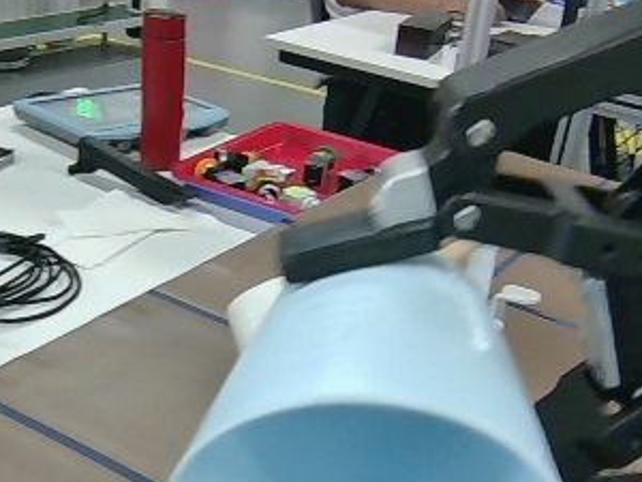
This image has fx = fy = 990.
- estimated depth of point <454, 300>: 25.1 cm
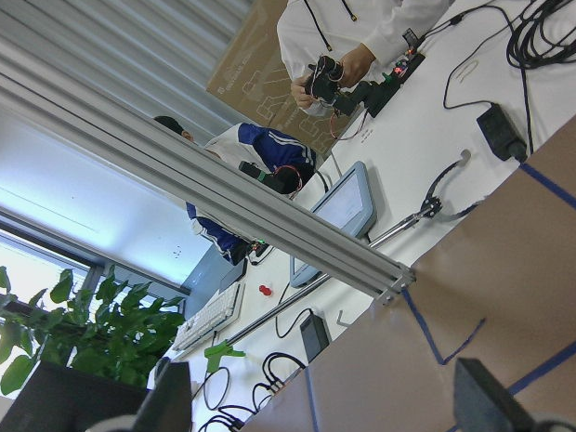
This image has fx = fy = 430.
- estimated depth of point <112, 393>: 100.3 cm
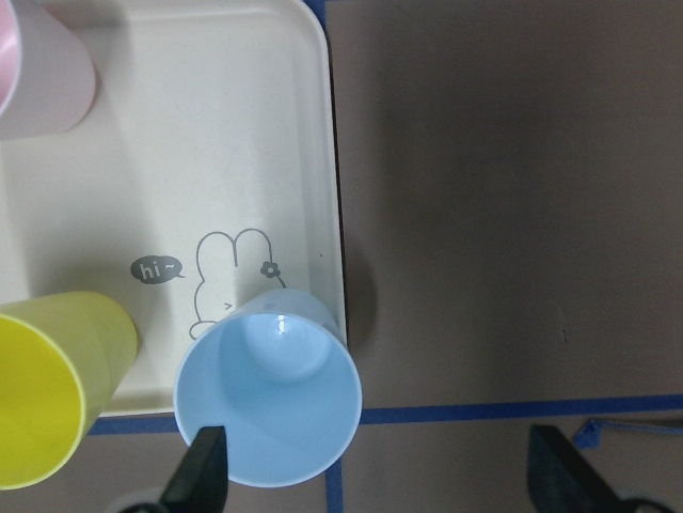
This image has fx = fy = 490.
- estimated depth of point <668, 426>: 30.3 cm
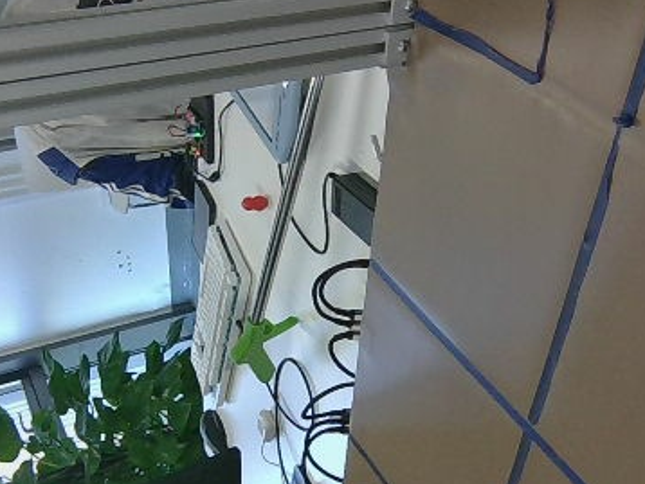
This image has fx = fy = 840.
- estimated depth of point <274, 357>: 130.2 cm
